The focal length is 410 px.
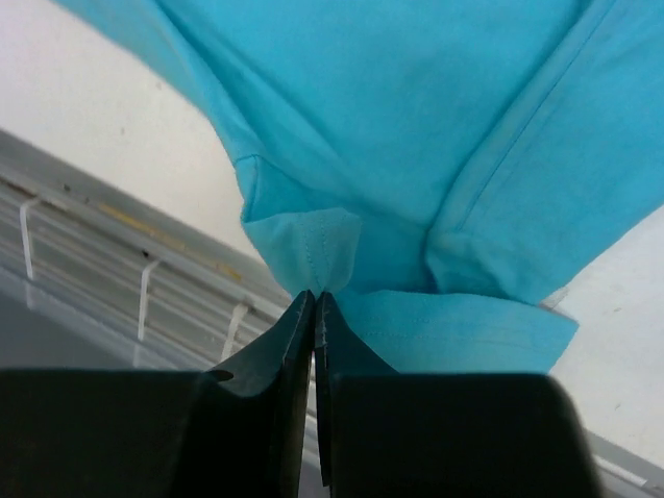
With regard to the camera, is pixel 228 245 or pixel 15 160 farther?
pixel 15 160

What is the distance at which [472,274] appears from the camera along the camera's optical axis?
0.604ft

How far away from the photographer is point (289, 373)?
7.8 centimetres

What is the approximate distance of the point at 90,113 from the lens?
22.7 centimetres

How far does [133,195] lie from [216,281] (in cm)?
7.0

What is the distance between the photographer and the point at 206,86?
0.619 ft

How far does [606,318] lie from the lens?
182mm

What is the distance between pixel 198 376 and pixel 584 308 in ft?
0.64

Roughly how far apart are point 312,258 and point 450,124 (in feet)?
0.26

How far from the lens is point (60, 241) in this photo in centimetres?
28.4

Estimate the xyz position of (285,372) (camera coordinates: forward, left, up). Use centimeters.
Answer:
(7.8, 0.9, -2.4)

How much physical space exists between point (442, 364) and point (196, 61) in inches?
7.15

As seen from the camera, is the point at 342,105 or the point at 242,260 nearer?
the point at 342,105

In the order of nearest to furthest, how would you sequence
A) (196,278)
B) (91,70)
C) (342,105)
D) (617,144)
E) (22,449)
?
(22,449)
(617,144)
(342,105)
(91,70)
(196,278)

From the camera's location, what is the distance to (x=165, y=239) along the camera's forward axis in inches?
10.10

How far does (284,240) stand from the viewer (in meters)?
0.17

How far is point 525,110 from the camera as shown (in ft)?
0.52

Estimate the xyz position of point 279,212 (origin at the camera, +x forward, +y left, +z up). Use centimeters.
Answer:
(19.3, 2.5, 1.7)

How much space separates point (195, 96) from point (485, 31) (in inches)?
5.20

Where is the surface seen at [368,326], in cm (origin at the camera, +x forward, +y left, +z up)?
(19.4, -1.7, -3.7)

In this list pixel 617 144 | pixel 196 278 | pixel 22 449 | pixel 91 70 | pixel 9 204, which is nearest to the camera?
pixel 22 449

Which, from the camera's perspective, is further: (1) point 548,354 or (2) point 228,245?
(2) point 228,245

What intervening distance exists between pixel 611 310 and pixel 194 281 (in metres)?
0.23
